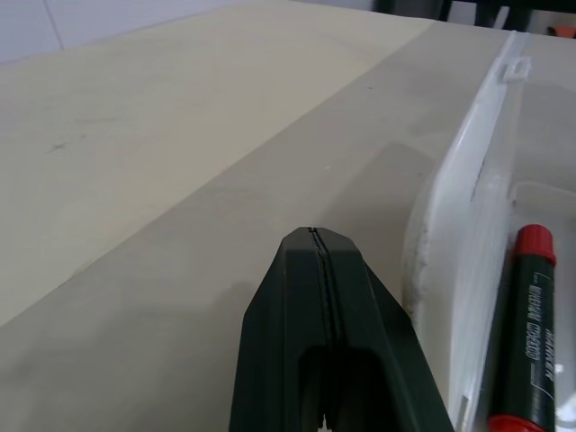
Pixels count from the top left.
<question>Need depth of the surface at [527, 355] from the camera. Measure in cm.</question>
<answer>12.7 cm.</answer>
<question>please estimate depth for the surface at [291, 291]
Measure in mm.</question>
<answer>63 mm.</answer>
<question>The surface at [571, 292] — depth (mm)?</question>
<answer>164 mm.</answer>
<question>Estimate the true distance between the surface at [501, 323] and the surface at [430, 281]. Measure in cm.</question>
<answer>8.8 cm.</answer>
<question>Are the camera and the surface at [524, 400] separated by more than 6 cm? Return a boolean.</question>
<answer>True</answer>
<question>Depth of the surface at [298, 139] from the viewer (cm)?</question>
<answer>28.3 cm.</answer>
